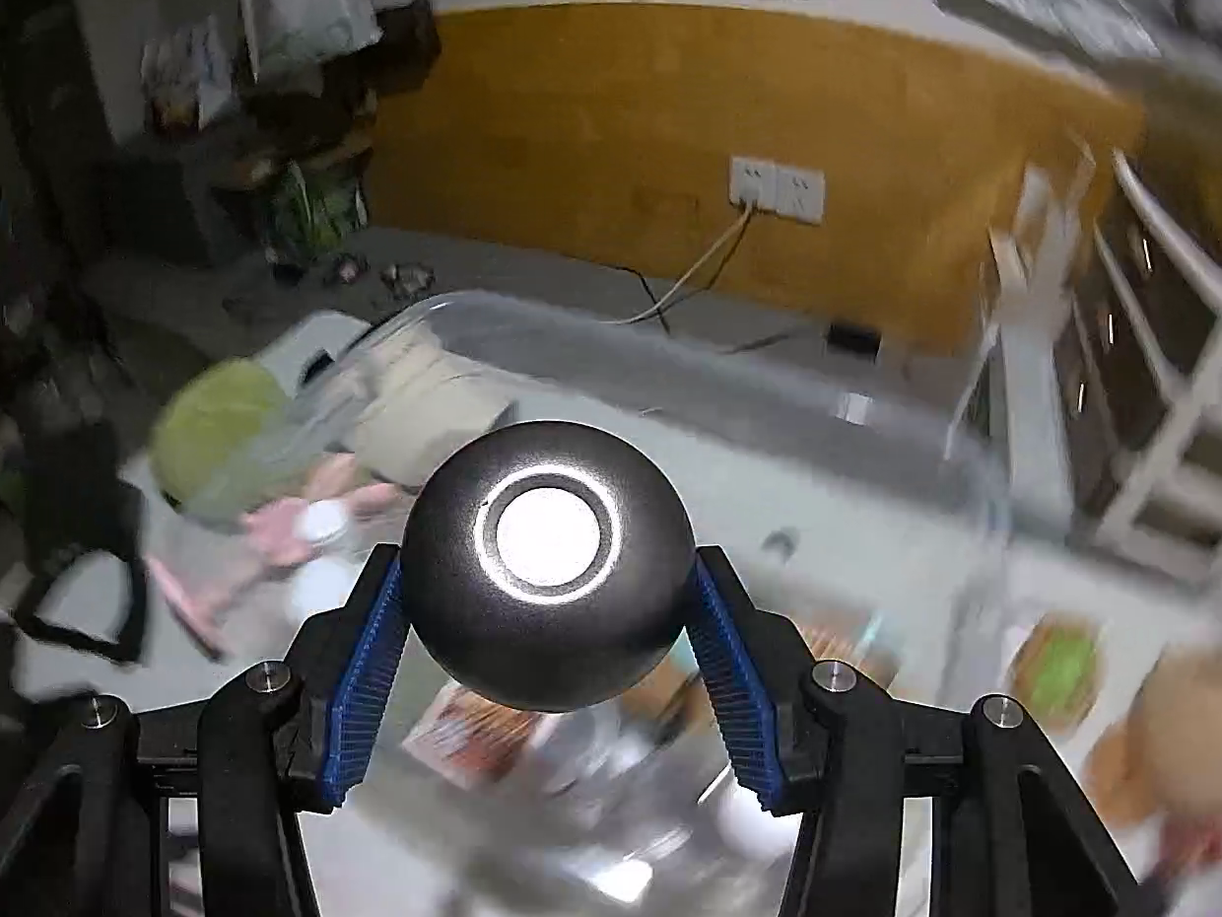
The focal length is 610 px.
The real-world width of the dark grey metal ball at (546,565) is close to 5cm.
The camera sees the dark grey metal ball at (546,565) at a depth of 10cm.
